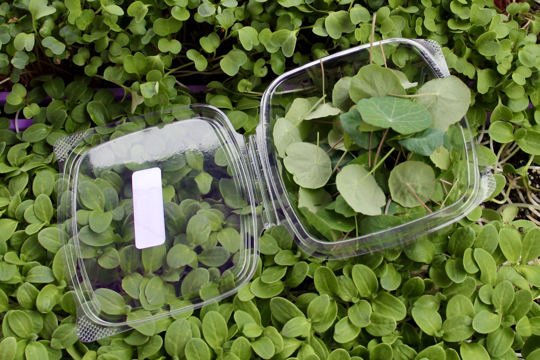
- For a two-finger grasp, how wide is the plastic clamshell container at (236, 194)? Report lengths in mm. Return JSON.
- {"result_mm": 135}
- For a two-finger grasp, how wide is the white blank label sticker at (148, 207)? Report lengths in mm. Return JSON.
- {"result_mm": 20}
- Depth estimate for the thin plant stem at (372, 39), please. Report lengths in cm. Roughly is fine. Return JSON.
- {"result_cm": 32}
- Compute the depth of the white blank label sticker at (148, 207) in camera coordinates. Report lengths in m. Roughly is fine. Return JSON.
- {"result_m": 0.33}
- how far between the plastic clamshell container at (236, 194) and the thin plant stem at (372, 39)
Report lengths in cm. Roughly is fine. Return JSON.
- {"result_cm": 14}
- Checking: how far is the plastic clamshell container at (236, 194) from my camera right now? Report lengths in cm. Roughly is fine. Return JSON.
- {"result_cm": 35}
